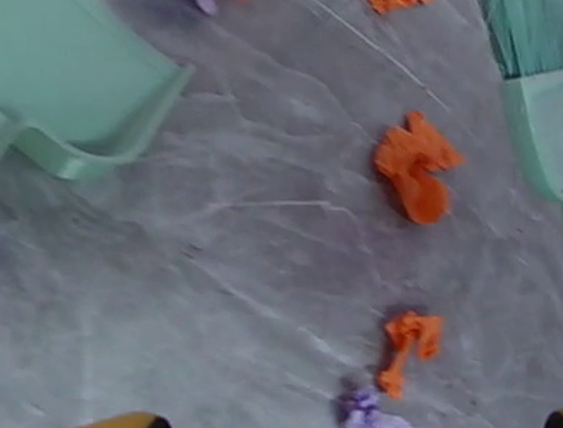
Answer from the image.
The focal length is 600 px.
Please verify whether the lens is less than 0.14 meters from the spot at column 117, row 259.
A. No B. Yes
A. No
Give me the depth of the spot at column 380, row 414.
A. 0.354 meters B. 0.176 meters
A. 0.354 meters
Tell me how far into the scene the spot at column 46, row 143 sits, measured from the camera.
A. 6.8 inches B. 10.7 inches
B. 10.7 inches
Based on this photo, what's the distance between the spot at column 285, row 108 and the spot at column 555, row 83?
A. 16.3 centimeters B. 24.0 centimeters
B. 24.0 centimeters
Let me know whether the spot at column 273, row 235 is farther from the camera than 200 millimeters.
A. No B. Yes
B. Yes
